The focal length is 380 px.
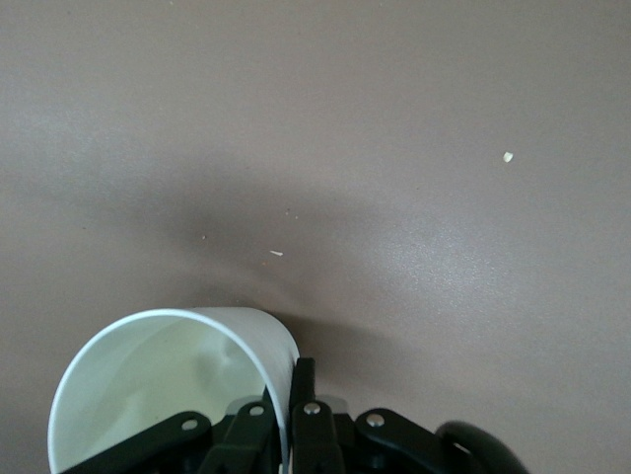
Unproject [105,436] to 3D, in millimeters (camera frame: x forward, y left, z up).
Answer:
(130, 74, -68)

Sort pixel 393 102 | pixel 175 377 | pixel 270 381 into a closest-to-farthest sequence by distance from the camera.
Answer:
pixel 270 381
pixel 175 377
pixel 393 102

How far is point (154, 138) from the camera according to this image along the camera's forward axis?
0.198 m

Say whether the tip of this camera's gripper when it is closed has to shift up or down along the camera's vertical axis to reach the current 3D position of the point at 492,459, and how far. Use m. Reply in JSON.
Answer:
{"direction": "down", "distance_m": 0.037}

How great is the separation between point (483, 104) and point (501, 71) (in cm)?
1.9

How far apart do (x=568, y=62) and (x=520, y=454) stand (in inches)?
7.76

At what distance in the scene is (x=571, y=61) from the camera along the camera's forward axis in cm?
18.9

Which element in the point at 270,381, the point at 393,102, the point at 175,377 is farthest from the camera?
the point at 393,102

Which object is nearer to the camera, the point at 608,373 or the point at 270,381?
the point at 270,381

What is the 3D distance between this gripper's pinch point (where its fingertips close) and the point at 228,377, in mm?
44

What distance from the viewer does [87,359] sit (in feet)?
0.390

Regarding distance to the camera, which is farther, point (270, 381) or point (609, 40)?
point (609, 40)

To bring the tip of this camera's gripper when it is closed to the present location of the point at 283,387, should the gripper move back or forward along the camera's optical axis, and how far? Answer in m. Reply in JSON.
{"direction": "back", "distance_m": 0.037}

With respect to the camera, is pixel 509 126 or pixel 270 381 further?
pixel 509 126

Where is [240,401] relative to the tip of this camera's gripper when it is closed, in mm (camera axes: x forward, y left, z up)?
(25, 28, -21)

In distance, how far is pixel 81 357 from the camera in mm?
116

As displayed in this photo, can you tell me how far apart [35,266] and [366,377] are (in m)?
0.182

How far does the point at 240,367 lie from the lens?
0.626ft

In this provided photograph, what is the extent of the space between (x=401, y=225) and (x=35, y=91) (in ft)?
0.673

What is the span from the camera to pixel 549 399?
7.40 inches

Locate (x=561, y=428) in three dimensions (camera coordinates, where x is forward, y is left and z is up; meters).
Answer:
(0.188, -0.121, -0.094)

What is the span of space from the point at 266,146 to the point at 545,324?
0.544 ft

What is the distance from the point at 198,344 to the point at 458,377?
0.130 m

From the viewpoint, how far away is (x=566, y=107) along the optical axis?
0.189 meters

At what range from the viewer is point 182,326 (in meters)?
0.173

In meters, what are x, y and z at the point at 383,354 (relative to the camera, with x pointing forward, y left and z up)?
(0.191, -0.033, -0.058)

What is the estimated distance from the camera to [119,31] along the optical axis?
0.199 metres
